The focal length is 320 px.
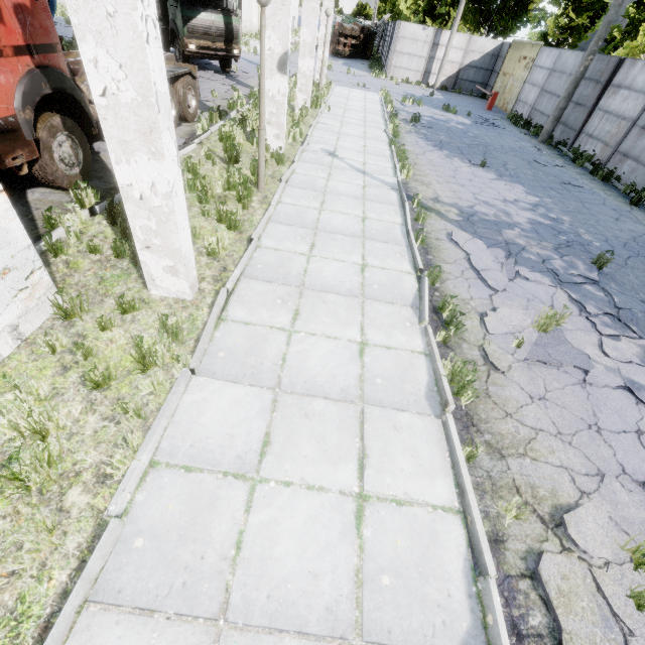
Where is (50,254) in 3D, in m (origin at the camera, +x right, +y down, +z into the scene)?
(-4.15, -1.04, 4.93)

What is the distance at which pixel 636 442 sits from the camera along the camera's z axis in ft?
13.0

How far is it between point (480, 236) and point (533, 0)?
2904 centimetres

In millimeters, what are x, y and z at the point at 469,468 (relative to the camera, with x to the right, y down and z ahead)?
(1550, 1539, 3408)

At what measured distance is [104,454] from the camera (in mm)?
2998

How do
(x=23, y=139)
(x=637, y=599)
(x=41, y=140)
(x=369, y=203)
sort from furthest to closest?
(x=369, y=203)
(x=41, y=140)
(x=23, y=139)
(x=637, y=599)

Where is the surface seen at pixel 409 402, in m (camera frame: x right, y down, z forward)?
(1.05, 0.97, 3.90)

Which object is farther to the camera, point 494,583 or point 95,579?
point 494,583

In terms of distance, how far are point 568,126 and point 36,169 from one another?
2190 cm

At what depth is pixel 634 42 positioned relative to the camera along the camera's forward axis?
25656 millimetres

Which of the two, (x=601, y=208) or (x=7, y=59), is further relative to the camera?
(x=601, y=208)

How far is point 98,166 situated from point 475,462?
9.30 metres

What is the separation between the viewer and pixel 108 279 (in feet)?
15.4

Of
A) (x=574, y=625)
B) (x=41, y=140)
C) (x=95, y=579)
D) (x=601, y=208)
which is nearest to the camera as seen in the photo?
(x=95, y=579)

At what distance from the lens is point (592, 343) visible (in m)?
5.25

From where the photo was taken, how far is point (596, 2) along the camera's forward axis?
2253cm

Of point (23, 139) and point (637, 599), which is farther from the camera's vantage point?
point (23, 139)

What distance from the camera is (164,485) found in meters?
2.88

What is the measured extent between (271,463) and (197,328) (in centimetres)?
208

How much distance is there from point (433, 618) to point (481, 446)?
1535 mm

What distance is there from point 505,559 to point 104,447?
378 cm

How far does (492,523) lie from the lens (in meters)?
3.04

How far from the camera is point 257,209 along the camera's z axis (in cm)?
698
